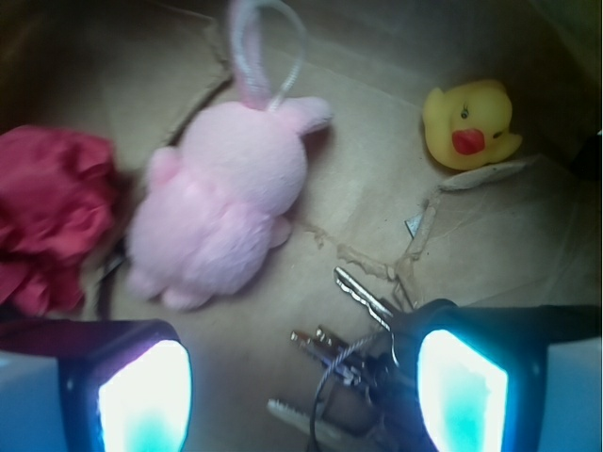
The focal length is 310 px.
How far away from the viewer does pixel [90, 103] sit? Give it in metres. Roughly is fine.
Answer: Pixel [90, 103] sits about 0.13 metres away.
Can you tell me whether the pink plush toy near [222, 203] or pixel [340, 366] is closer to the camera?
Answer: The pink plush toy near [222, 203] is closer.
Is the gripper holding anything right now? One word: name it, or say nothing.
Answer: Nothing
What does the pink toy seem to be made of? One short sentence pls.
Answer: It seems to be made of soft, fuzzy plush fabric.
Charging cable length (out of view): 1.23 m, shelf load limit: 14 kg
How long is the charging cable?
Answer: 1.23 m
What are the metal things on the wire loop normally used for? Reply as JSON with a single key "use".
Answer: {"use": "opening locks"}
